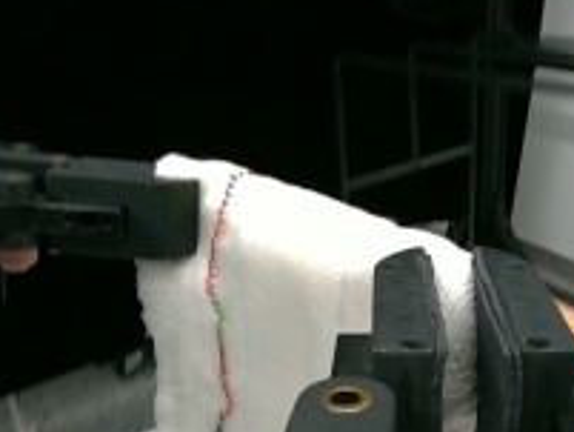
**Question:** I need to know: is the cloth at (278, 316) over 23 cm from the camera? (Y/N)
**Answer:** N.

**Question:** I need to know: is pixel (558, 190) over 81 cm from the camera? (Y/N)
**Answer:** Y.

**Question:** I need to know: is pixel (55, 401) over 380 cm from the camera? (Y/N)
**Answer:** N.

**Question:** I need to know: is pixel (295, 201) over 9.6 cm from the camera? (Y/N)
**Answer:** Y.

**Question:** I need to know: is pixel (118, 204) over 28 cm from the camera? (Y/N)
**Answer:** N.

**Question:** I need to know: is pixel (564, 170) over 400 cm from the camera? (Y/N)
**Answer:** N.

